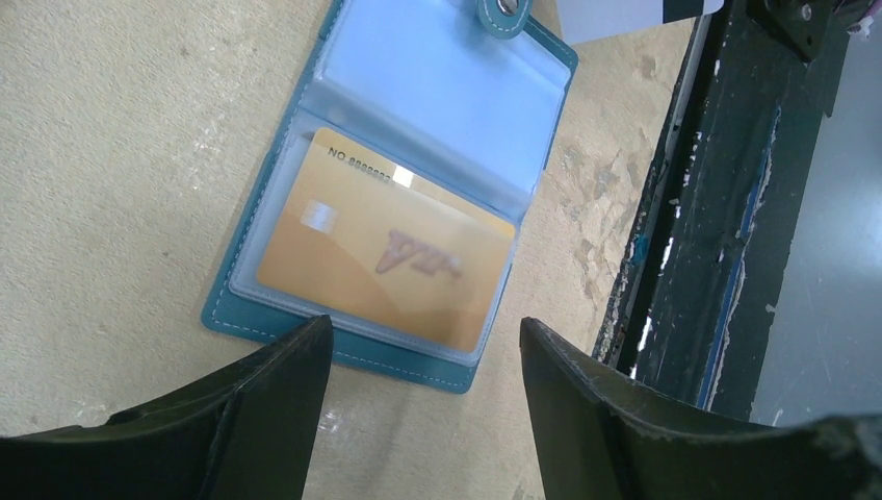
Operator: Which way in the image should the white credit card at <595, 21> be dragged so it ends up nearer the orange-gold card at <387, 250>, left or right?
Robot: Left.
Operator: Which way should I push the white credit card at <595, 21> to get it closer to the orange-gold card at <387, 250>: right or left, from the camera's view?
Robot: Left.
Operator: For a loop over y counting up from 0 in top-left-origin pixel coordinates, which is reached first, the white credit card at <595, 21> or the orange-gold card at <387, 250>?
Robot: The white credit card.
